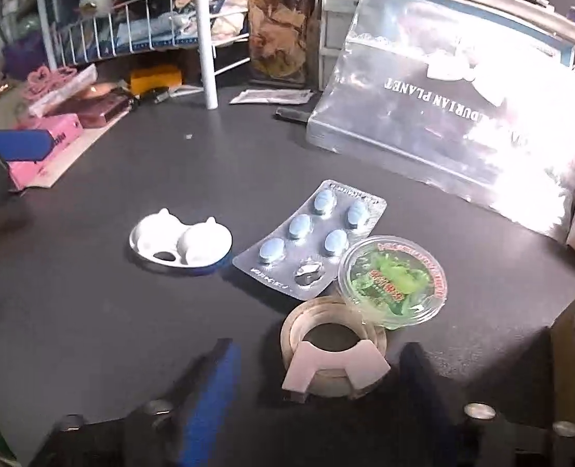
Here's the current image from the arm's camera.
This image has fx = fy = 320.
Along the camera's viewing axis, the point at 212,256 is 16 cm out.
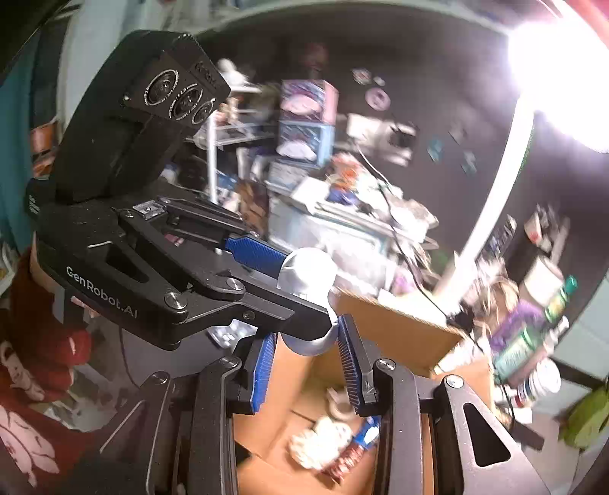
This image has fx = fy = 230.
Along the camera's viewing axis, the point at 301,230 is 44 cm out.
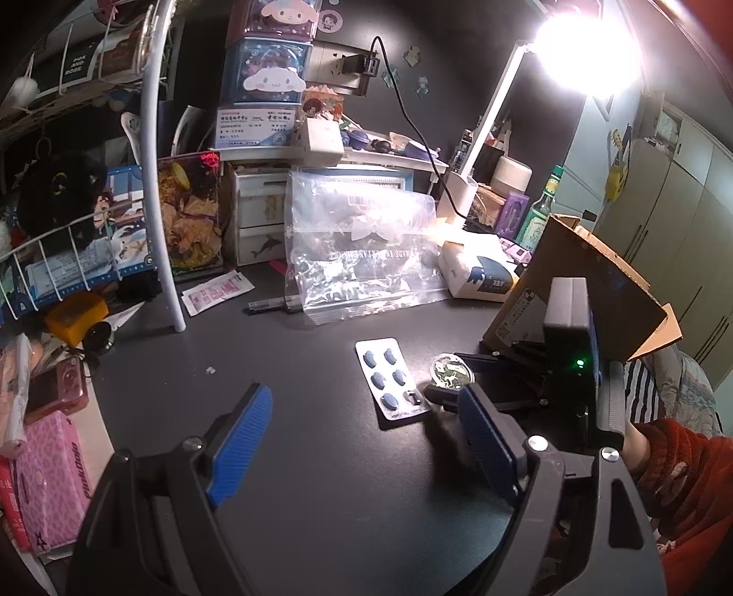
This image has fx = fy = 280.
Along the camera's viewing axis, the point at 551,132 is 47 cm out.
